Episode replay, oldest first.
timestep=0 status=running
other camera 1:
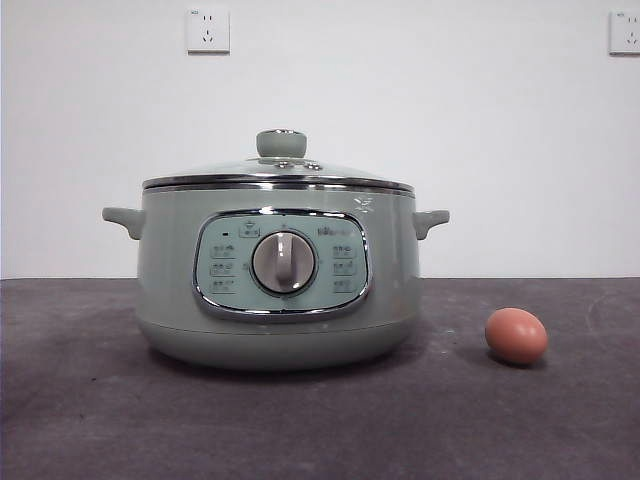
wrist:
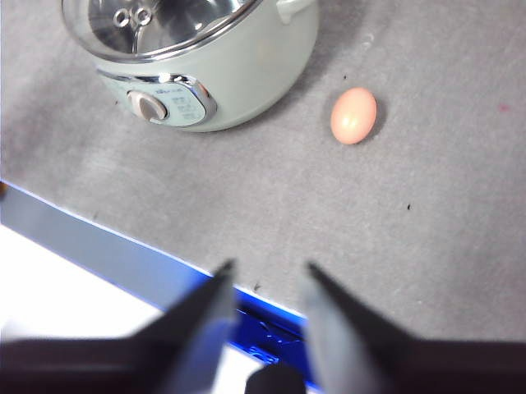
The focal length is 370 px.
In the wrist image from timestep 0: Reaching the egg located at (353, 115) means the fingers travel 8.2 centimetres right, 1.6 centimetres up and 24.5 centimetres forward.
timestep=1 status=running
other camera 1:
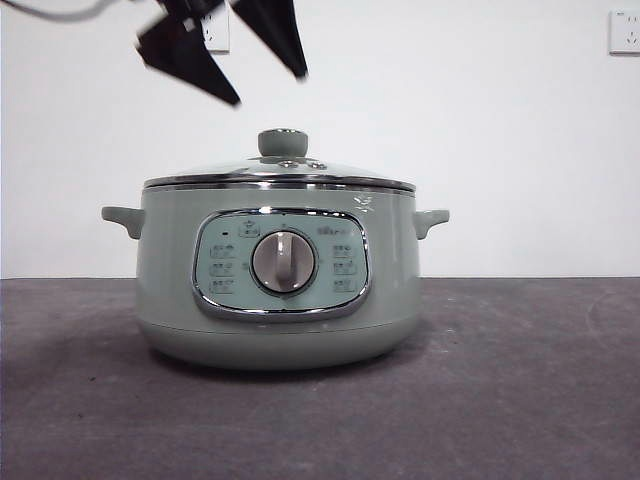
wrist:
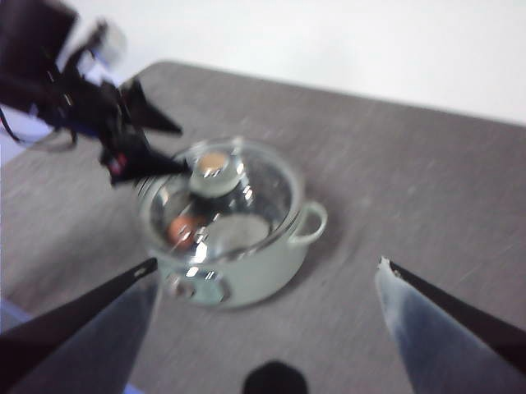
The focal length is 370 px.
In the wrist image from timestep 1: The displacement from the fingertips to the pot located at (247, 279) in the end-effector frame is 2.7 centimetres left, 19.9 centimetres down and 28.7 centimetres forward.
